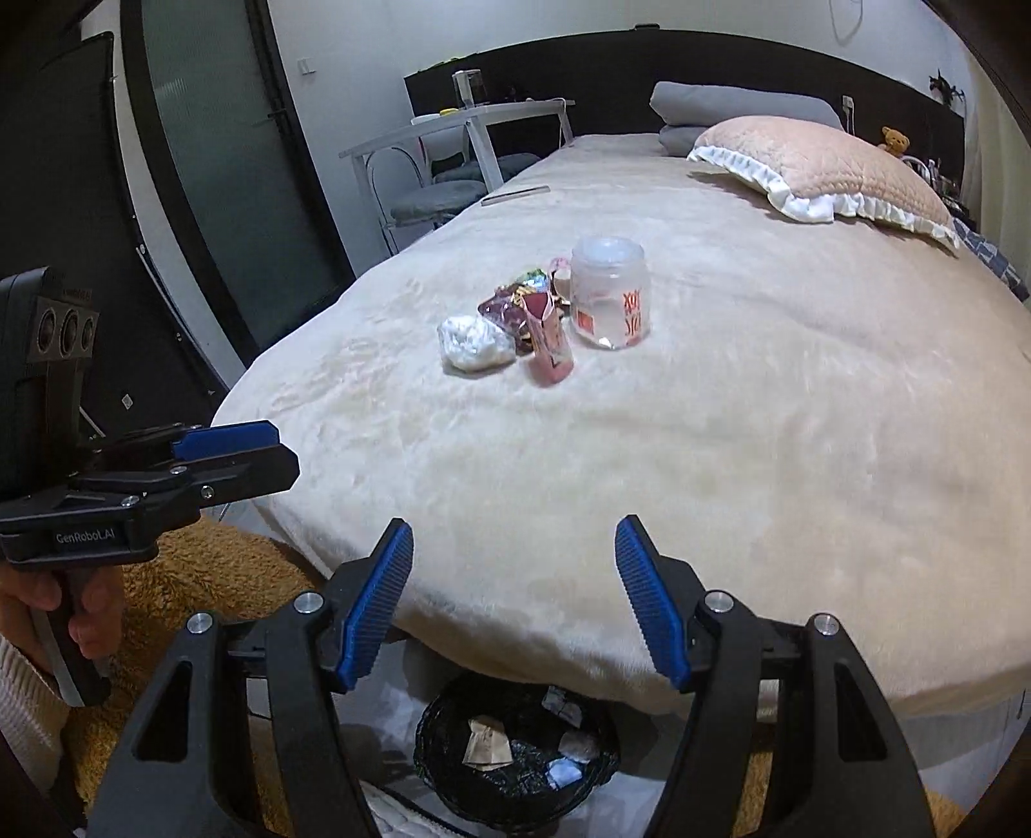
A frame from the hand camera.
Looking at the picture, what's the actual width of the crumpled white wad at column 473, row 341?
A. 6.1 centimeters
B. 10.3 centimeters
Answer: A. 6.1 centimeters
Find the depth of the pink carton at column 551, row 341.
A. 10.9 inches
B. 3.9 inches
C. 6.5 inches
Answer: A. 10.9 inches
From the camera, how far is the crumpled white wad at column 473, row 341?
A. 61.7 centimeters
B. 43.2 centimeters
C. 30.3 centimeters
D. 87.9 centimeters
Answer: C. 30.3 centimeters
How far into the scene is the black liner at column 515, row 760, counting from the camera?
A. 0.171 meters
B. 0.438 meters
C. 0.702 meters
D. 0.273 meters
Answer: B. 0.438 meters
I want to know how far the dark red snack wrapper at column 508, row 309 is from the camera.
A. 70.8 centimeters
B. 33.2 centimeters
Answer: B. 33.2 centimeters
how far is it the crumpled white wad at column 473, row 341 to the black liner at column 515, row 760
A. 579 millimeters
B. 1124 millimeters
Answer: A. 579 millimeters
